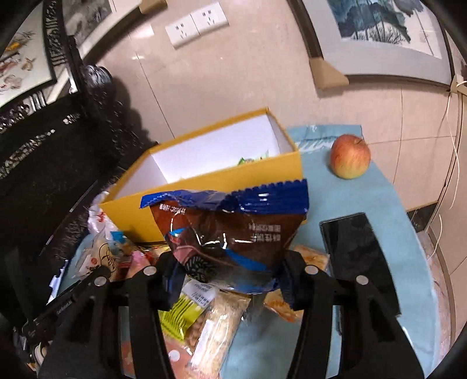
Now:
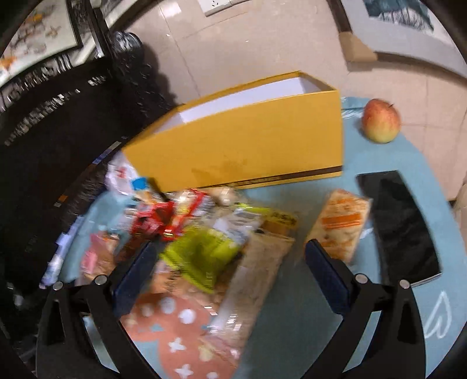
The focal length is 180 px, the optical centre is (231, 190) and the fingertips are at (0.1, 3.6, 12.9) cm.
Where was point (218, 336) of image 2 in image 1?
[198, 370]
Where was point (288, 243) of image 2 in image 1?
[245, 302]
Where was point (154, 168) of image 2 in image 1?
[130, 222]
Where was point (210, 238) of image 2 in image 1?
[180, 302]
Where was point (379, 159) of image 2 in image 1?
[346, 199]
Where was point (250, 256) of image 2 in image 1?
[214, 312]
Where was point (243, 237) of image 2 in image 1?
[206, 302]
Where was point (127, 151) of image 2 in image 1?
[104, 206]
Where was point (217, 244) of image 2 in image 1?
[185, 307]
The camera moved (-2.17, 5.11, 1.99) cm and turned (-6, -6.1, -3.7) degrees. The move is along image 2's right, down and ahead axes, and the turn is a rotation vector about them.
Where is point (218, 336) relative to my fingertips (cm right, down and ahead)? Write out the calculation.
Same point in image 1: (198, 370)
Lens distortion: too large to triangulate
Depth by eye ≈ 11.0 cm
Right of the camera ≈ -1.1 cm
Down from the camera ≈ 11.9 cm
Offset = (right, down, depth) − fingertips = (-1.1, 11.9, 11.0) − (0.1, 3.6, 12.9) = (-1.2, 8.3, -1.9) cm
If I closed now, would that point be between the fingertips? no
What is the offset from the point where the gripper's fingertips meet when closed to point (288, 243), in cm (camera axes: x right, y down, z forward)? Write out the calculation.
Same point in image 1: (245, 302)
Lens distortion: too large to triangulate
Depth by eye ≈ 13.9 cm
Right of the camera ≈ 4.7 cm
Down from the camera ≈ 4.3 cm
Offset = (right, down, depth) − fingertips = (4.7, 4.3, 13.9) − (0.1, 3.6, 12.9) = (4.6, 0.7, 1.0) cm
If I closed now, would that point be between the fingertips? maybe
